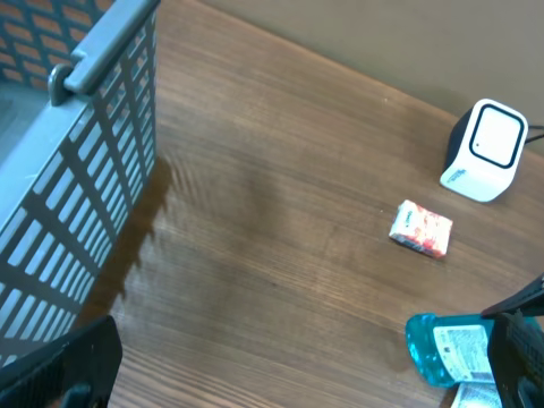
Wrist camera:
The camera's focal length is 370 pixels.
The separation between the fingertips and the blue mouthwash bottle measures 314 millimetres.
